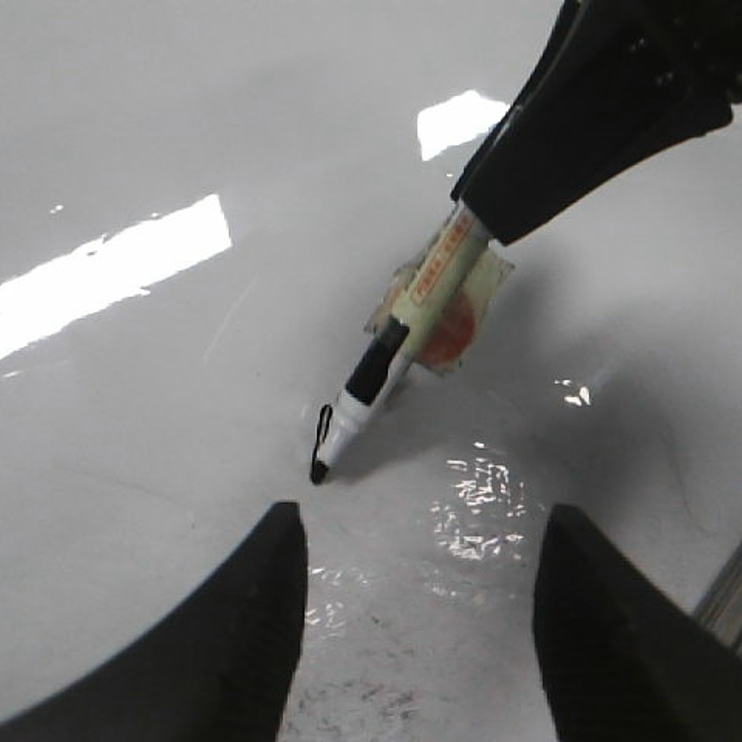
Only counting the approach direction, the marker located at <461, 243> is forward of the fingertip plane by 12.5 cm.
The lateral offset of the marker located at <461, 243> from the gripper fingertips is 1.4 cm right.
